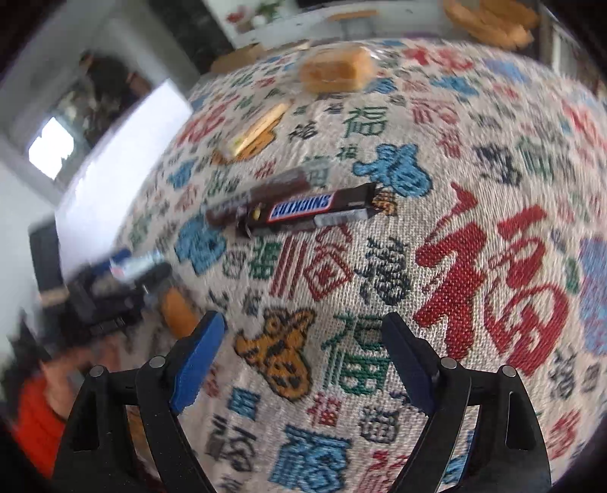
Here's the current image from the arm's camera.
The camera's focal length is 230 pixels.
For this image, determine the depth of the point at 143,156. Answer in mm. About 312 millimetres from the camera.
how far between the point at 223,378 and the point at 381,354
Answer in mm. I'd say 99 millimetres.
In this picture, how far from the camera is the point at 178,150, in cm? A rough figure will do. Roughly 31 centimetres.
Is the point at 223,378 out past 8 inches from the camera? nope
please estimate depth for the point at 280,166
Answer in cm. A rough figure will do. Roughly 19 centimetres from the viewpoint.
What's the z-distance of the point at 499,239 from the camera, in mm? The depth is 105 millimetres.
